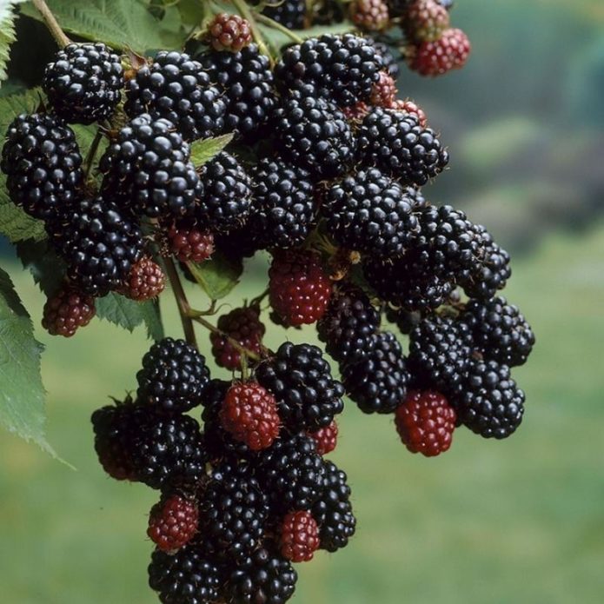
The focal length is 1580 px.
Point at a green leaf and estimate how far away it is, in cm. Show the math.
Pixel: (131, 314)
Opposite edges: (96, 302), (162, 327)
Apparent size = √((162 − 96)² + (327 − 302)²) = 71 px
Physical size ≈ 2.0 cm
Distance from the camera = focal length × physical size ÷ apparent size = 1580 × 2.0 ÷ 71 = 44.5 cm
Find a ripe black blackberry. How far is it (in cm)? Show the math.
Pixel: (332, 67)
Opposite edges: (275, 65), (381, 69)
Apparent size = √((381 − 275)² + (69 − 65)²) = 106 px
Physical size ≈ 2.7 cm
Distance from the camera = focal length × physical size ÷ apparent size = 1580 × 2.7 ÷ 106 = 40.2 cm
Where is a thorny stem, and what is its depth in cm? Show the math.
Pixel: (181, 302)
Opposite edges: (168, 258), (195, 347)
Apparent size = √((195 − 168)² + (347 − 258)²) = 93 px
Physical size ≈ 2.5 cm
Distance from the camera = focal length × physical size ÷ apparent size = 1580 × 2.5 ÷ 93 = 42.5 cm
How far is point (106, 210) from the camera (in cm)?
37.5
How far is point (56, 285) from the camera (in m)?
0.415
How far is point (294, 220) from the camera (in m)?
0.394
